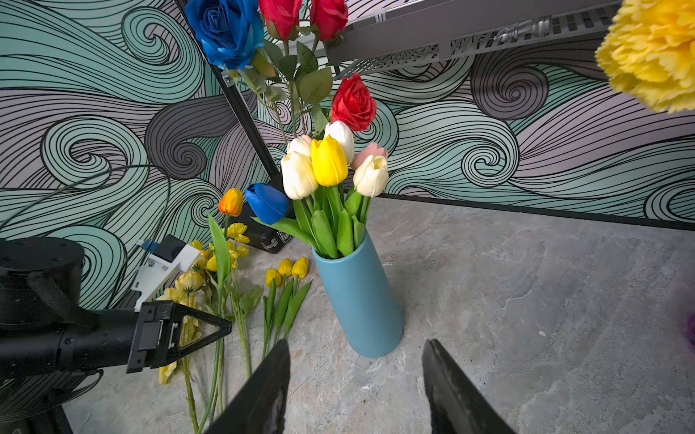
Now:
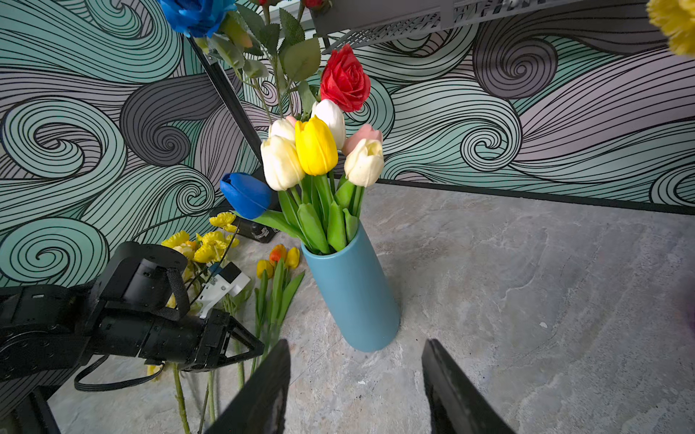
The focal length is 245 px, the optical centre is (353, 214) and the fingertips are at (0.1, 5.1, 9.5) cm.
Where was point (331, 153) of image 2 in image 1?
[342, 167]
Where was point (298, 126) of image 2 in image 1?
[314, 143]
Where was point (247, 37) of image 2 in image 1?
[271, 68]
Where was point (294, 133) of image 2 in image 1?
[310, 149]
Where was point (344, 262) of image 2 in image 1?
[351, 267]
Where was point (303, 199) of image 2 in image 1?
[316, 208]
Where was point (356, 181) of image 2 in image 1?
[363, 192]
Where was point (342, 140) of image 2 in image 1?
[351, 156]
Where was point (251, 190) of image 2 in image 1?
[272, 198]
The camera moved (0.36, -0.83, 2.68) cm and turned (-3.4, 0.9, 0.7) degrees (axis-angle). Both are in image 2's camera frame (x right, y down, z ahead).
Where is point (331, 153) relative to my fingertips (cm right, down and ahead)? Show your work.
Same point in image 1: (342, 167)
Lens distortion: small
Without the rotation = (342, 167) rotated by (3.4, -0.9, -0.7) degrees = (337, 152)
Disparity in x = 337 - 331 = 6 px, too small to triangulate
Depth ≈ 20.4 cm
Right of the camera ≈ -1.9 cm
Down from the camera ≈ -4.8 cm
From the fingertips = (right, down, depth) - fingertips = (-1.9, -4.8, 20.4) - (0.1, 5.1, 9.5) = (-2.0, -9.9, 10.9) cm
Would closing now pinch that exact spot? no
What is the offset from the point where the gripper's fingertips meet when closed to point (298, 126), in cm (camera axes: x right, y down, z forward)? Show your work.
Same point in image 1: (314, 143)
Lens distortion: small
Without the rotation = (314, 143) rotated by (3.4, -0.9, -0.7) degrees = (308, 127)
Disparity in x = 308 - 298 = 10 px
Pixels from centre = 308 - 353 = -45 px
Depth = (focal length * move right - pixels from centre * move ahead) / disparity = (245 * 0.36 - (-45) * 2.68) / 10 = (88.2 - (-120.6)) / 10 = 208.8 / 10 = 20.9 cm
Right of the camera ≈ -4.7 cm
Down from the camera ≈ -7.1 cm
From the fingertips = (right, down, depth) - fingertips = (-4.7, -7.1, 20.9) - (0.1, 5.1, 9.5) = (-4.8, -12.2, 11.4) cm
Would closing now pinch that exact spot? no
